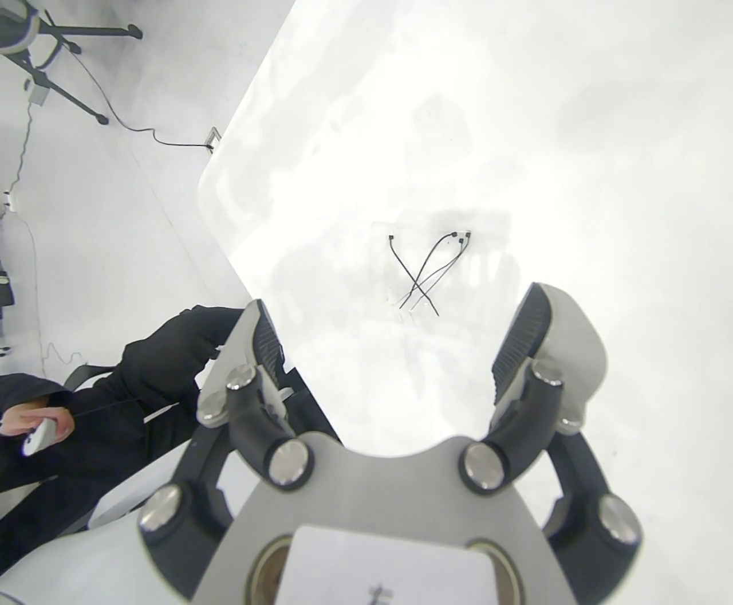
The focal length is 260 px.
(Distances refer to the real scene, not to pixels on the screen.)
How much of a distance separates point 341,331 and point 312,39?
0.316m

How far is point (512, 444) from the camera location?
0.059 metres

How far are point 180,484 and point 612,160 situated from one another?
0.285 m

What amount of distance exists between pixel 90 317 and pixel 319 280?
289.3 cm

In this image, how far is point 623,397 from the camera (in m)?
0.202

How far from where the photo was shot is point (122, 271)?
1.769 m

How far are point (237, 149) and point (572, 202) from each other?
1.239 feet

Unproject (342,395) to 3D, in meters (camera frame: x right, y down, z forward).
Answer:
(-0.057, 0.141, 0.319)

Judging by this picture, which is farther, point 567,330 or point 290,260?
point 290,260

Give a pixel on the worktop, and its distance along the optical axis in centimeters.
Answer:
[516,142], 20.9 centimeters

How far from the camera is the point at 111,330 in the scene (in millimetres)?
1932

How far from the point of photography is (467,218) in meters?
0.231

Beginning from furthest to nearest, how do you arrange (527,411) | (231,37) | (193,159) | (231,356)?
(193,159) → (231,37) → (231,356) → (527,411)

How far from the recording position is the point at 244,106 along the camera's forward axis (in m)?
0.314

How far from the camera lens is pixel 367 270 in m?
0.279

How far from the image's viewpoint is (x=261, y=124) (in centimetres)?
30.8

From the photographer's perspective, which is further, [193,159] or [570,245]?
[193,159]

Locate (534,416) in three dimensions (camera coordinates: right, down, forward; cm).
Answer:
(3.6, 3.3, 6.3)
